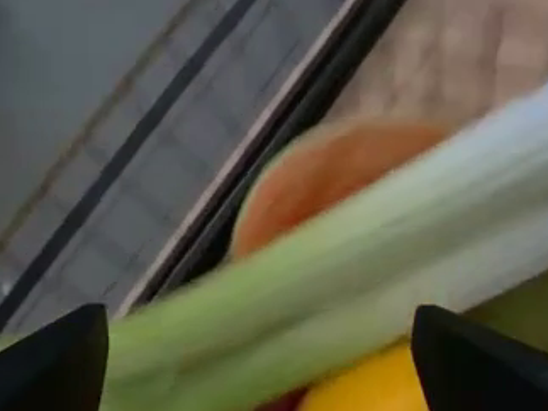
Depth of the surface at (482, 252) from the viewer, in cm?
16.0 centimetres
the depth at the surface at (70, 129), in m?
1.657 metres
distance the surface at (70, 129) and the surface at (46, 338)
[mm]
1702 millimetres
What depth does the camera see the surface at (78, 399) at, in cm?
8.4 centimetres
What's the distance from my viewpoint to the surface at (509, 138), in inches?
5.9 inches
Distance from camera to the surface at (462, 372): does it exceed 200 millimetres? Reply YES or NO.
NO
